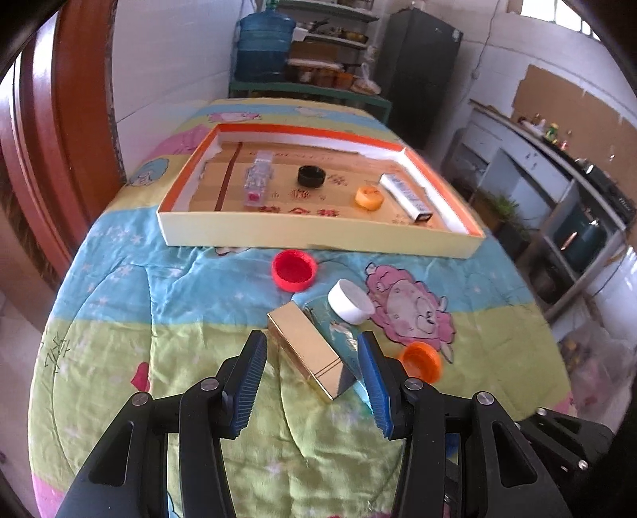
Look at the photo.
| less depth (the shallow cardboard tray at 319,239 vs the white box at 404,197) | the shallow cardboard tray |
| less depth (the red cap at 294,270 vs the black cap at 311,176) | the red cap |
| less depth (the gold box at 309,355 vs point 135,116) | the gold box at 309,355 |
